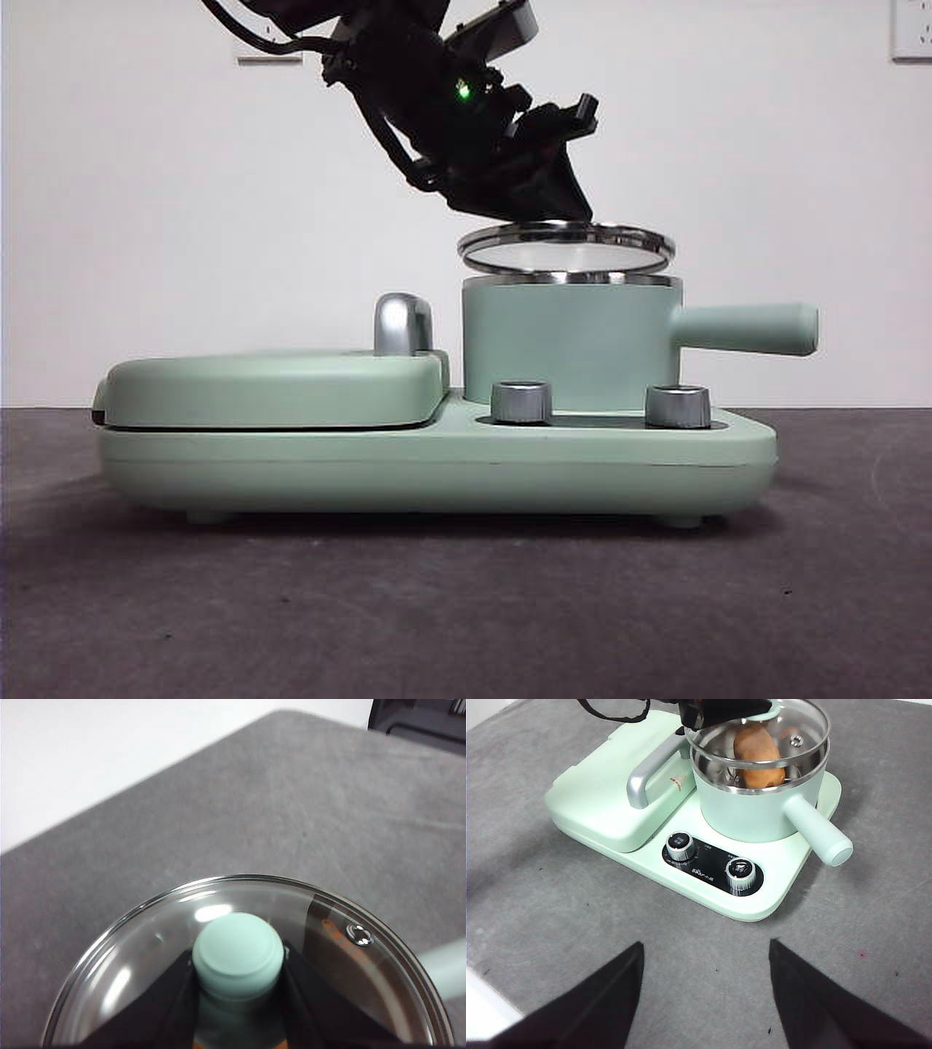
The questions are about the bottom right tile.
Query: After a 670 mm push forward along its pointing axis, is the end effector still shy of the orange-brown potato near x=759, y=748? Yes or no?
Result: no
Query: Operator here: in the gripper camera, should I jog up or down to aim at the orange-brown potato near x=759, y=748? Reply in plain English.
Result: Shift up, then it points at the orange-brown potato near x=759, y=748.
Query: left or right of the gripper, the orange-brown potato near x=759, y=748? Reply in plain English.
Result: Going by the photo, right.
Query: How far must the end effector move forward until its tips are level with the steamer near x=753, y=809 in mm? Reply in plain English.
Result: Around 249 mm to go.
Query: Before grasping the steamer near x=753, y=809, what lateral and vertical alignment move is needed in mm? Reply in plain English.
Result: Needs 52 mm to the right and 8 mm up to point at the steamer near x=753, y=809.
